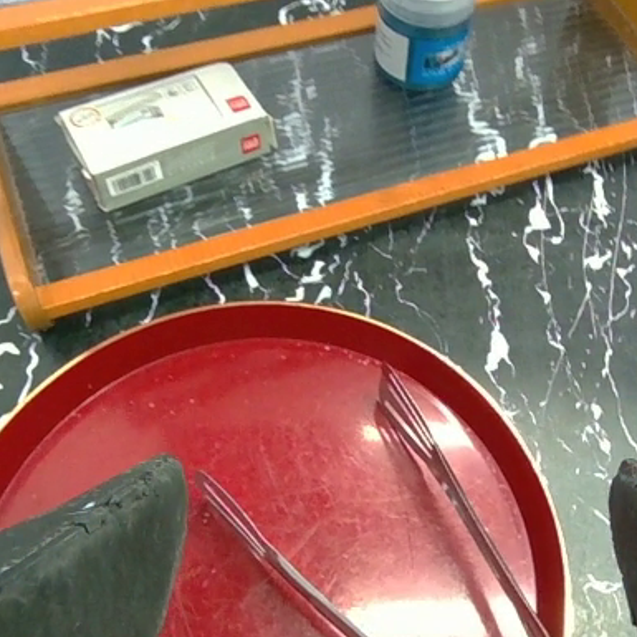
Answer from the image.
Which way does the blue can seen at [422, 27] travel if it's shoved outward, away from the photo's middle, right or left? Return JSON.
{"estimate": "right"}

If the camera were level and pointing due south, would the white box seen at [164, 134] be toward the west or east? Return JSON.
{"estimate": "east"}

